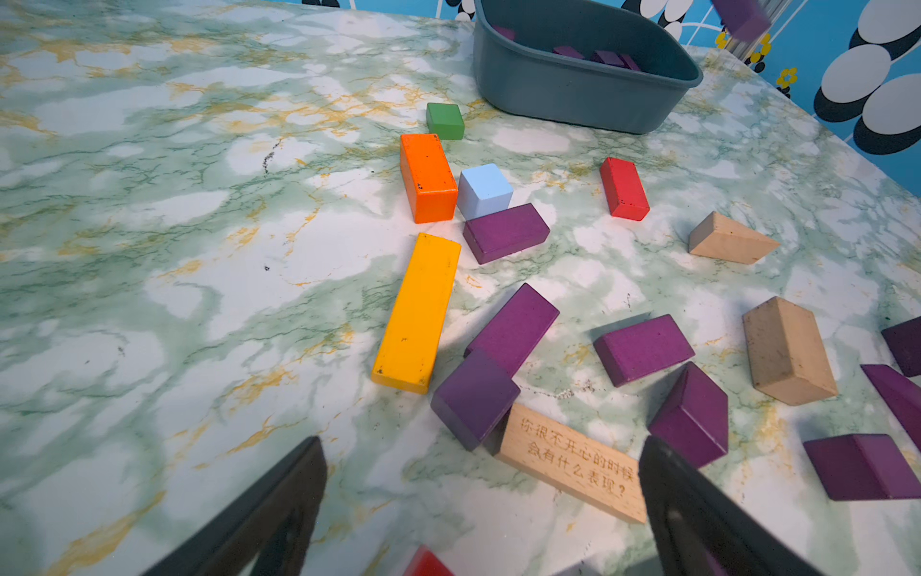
1. Find the distance between the long purple bar at x=513, y=327 and the camera.
19.5 centimetres
2. In which lateral direction, left or right, does the long purple bar at x=513, y=327 sit relative to the gripper?
right
3. how far till the fingertips are even with the purple cube at x=473, y=398
4.9 centimetres
4. Which way is the purple cube at x=473, y=398 from the fingertips, left or right, and how far?
left 0.1 centimetres
